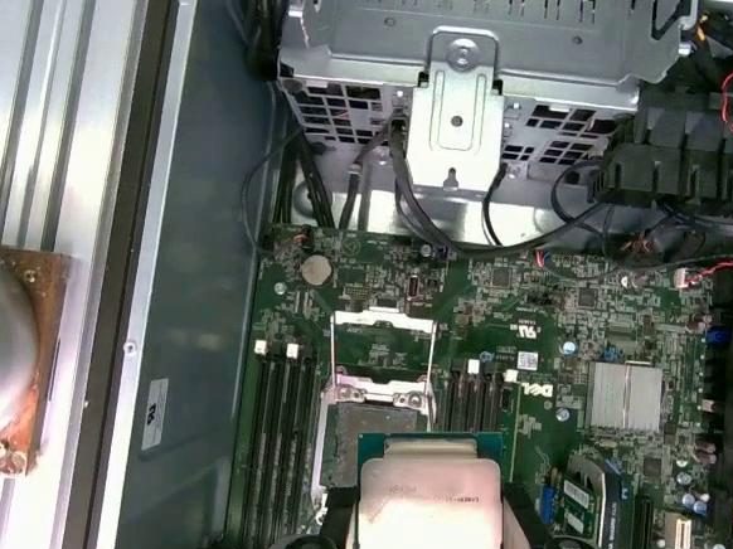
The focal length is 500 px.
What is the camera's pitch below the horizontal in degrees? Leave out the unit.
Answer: 80
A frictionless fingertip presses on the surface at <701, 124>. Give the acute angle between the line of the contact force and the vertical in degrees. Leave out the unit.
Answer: 34
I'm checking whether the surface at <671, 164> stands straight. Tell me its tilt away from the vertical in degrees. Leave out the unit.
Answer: 85
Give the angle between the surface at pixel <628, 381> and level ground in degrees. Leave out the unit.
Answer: 5
